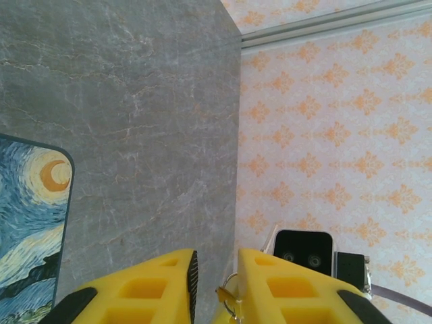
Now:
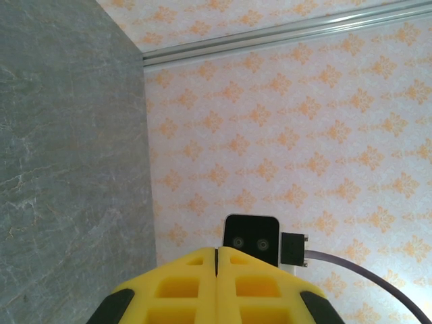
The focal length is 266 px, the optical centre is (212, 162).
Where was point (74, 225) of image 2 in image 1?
[166, 187]
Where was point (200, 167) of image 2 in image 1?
[289, 155]
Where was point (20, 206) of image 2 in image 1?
[125, 157]
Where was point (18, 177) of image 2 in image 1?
[126, 130]
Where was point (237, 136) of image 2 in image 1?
[336, 124]
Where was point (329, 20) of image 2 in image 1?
out of view
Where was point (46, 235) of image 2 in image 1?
[143, 189]
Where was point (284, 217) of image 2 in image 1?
[385, 221]
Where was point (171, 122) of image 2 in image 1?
[263, 106]
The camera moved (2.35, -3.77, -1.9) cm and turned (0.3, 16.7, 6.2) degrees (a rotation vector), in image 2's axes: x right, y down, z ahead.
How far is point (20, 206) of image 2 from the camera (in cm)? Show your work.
Same point in image 1: (125, 157)
Lens distortion: small
Without the rotation = (125, 157) rotated by (-0.3, -16.7, -6.2) degrees = (27, 173)
Parallax in y = 173 - 206 = -33 px
Pixels from centre = 173 - 162 = 11 px
Depth = (focal length · move down - pixels from centre · move ahead) / parallax = (266 · (-3.77) - 11 · (-1.9)) / (-33) = (-1002.82 - (-20.9)) / (-33) = -981.92 / (-33) = 29.8 cm
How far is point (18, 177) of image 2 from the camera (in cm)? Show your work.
Same point in image 1: (126, 130)
Lens distortion: small
Without the rotation = (126, 130) rotated by (-0.3, -16.7, -6.2) degrees = (25, 142)
Parallax in y = 142 - 177 = -35 px
Pixels from centre = 142 - 162 = -20 px
Depth = (focal length · move down - pixels from centre · move ahead) / parallax = (266 · (-3.77) - (-20) · (-1.9)) / (-35) = (-1002.82 - 38) / (-35) = -1040.82 / (-35) = 29.7 cm
